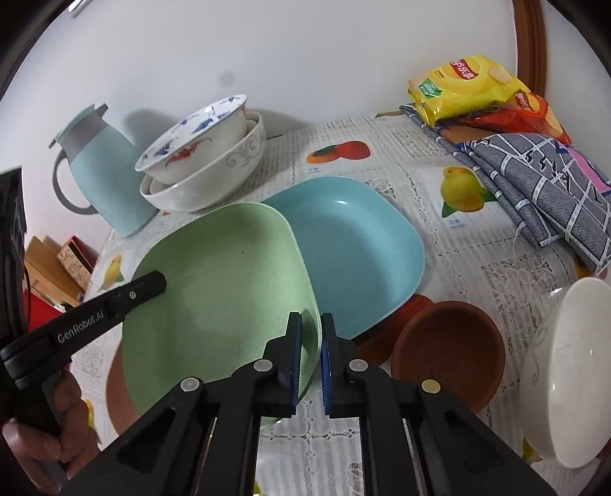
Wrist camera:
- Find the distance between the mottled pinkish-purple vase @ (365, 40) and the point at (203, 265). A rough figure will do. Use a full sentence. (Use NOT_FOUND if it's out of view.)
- NOT_FOUND
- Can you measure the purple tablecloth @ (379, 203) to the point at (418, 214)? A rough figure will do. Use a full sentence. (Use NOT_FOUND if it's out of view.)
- NOT_FOUND
